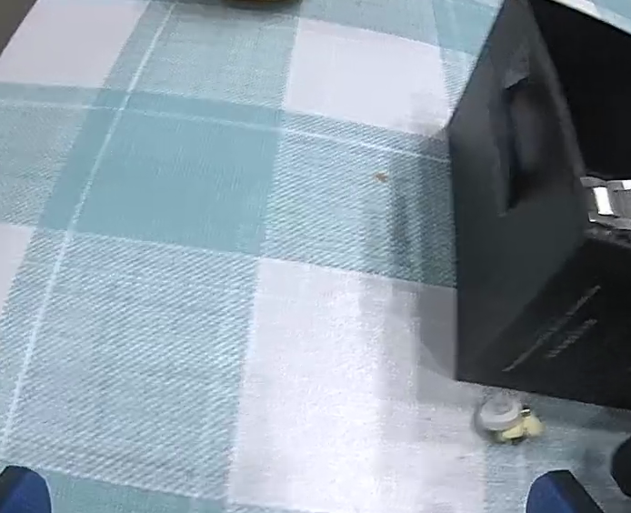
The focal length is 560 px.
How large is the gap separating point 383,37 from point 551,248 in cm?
17.9

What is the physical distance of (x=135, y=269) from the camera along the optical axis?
0.163m

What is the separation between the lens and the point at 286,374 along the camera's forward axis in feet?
0.499

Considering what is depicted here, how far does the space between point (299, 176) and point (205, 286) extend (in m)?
0.056

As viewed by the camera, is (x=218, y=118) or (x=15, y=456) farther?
(x=218, y=118)

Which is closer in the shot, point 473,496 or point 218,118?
point 473,496

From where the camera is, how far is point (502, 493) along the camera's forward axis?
0.142 metres

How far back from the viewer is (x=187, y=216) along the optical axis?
17.7 cm

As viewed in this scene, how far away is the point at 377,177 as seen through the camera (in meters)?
0.203

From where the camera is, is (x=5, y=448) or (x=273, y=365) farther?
(x=273, y=365)

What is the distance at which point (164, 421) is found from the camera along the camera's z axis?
0.138 m

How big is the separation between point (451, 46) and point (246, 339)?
197mm

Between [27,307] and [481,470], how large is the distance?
0.458ft

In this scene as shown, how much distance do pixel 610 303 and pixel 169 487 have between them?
116 mm

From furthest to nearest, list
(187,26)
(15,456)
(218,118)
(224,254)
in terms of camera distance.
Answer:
(187,26) → (218,118) → (224,254) → (15,456)

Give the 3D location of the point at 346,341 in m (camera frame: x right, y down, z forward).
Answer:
(0.009, 0.025, 0.162)

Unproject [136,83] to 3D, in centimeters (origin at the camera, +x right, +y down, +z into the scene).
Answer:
(-7.1, -7.2, 21.2)

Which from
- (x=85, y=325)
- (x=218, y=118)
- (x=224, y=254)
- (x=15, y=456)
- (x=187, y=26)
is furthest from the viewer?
(x=187, y=26)

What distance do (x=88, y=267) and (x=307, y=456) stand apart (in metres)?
0.085

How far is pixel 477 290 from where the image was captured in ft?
0.524

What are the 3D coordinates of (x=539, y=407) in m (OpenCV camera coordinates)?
(0.070, 0.045, 0.160)

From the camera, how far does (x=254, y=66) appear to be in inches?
9.03

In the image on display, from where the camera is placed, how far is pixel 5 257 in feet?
0.514
